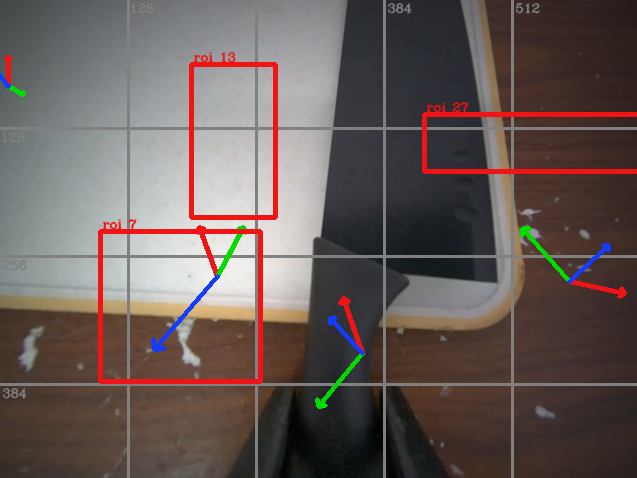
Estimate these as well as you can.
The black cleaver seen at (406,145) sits 12.1 centimetres from the camera.
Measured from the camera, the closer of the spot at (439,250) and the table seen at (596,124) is the spot at (439,250).
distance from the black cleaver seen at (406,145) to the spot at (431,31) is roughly 7.0 centimetres
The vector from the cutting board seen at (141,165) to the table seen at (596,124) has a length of 22.8 centimetres.
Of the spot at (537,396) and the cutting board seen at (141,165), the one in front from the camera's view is the spot at (537,396).
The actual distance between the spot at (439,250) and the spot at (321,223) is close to 5.1 centimetres.
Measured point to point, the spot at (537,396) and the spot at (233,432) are 11.7 centimetres apart.
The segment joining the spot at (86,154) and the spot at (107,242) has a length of 4.2 centimetres.
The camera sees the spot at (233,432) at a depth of 9.9 centimetres.
